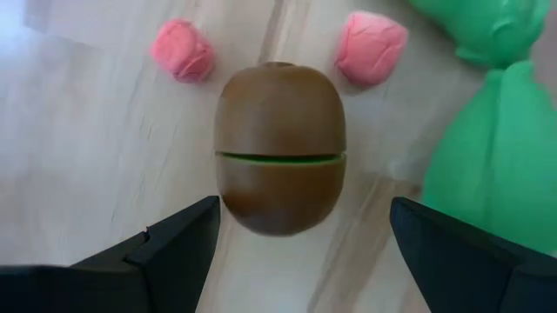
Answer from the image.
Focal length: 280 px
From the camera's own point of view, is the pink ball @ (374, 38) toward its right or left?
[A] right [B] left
A

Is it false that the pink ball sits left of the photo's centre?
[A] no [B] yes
B

